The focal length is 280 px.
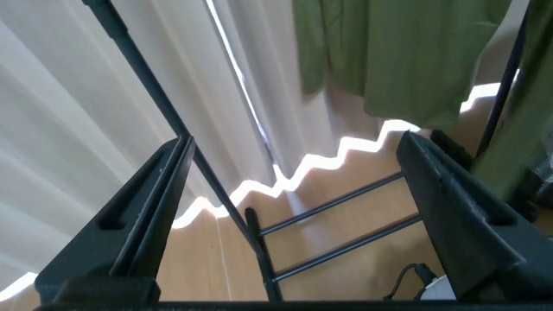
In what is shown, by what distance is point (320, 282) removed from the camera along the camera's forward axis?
826 millimetres

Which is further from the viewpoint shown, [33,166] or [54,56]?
[33,166]

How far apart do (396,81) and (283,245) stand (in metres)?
0.618

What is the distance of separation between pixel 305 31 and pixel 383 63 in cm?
18.5

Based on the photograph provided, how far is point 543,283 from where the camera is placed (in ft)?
0.265

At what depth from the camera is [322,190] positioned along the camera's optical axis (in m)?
1.018

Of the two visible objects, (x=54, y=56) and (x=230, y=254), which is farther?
(x=230, y=254)

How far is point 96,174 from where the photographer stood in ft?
2.863

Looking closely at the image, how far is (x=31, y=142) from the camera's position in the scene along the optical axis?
2.433 feet

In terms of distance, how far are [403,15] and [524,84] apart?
0.707 feet

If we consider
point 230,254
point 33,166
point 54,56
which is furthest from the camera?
point 230,254

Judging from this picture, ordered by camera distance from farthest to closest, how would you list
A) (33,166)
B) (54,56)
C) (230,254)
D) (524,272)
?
(230,254), (33,166), (54,56), (524,272)

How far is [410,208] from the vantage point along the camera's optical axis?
2.929 feet

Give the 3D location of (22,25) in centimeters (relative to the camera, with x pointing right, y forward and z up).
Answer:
(-49.2, 55.7, 25.5)

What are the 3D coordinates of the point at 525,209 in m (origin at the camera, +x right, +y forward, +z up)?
(0.714, 0.784, -0.155)

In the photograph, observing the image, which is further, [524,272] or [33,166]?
[33,166]

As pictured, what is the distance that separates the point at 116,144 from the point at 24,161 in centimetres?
24.4

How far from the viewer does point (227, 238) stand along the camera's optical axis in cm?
100.6

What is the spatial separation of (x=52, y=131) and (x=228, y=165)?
507 mm

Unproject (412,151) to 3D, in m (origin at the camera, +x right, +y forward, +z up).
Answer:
(0.073, 0.147, 0.002)

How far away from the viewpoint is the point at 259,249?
2.770ft

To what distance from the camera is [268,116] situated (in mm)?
855

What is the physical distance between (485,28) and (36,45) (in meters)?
0.818
